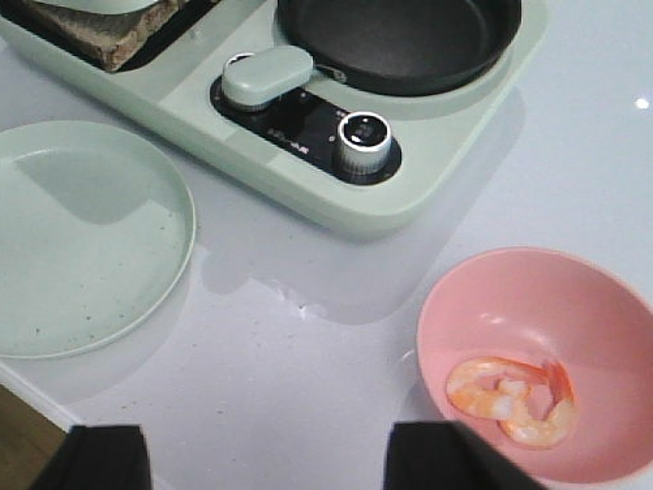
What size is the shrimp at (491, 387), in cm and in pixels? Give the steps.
Physical size ≈ 4.4 cm
Edges: (448, 380), (527, 394)
Size in pixels = sqrt((527 - 448)^2 + (394 - 380)^2) = 80 px
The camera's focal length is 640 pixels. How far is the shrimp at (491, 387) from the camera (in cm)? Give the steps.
Depth = focal length * physical size / size in pixels = 640 * 4.4 / 80 = 35.2 cm
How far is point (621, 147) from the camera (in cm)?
48.2
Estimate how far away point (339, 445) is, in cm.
36.9
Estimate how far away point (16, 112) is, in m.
0.493
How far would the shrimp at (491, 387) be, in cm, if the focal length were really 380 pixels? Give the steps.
Depth = focal length * physical size / size in pixels = 380 * 4.4 / 80 = 20.9 cm
